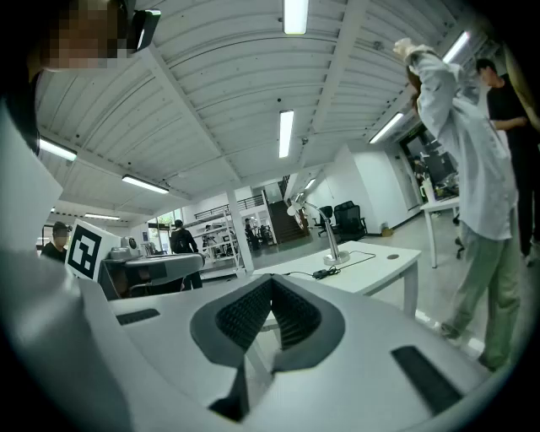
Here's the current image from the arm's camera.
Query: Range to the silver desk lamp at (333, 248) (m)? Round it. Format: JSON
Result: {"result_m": 0.7}
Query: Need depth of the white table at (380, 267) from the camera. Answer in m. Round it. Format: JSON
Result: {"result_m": 0.4}
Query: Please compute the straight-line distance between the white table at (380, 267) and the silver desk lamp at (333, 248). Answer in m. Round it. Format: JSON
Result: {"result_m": 0.3}
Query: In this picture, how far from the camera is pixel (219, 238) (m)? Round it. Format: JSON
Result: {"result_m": 3.6}
